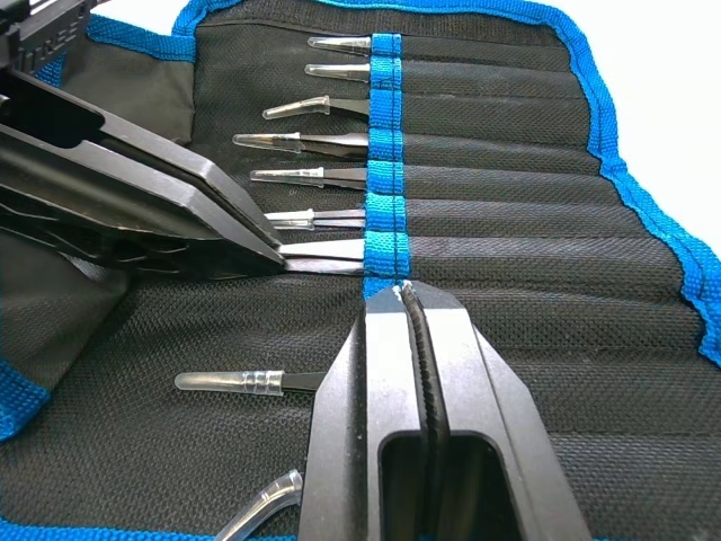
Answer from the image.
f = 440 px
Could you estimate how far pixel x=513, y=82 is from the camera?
Looks like 7.0 in.
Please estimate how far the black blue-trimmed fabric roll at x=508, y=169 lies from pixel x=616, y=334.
I'd say 2.7 in.
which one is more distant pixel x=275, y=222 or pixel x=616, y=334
Pixel x=275, y=222 is farther.
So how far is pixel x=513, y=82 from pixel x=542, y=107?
Best guess: 0.7 in.
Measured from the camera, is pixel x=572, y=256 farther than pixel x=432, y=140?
no
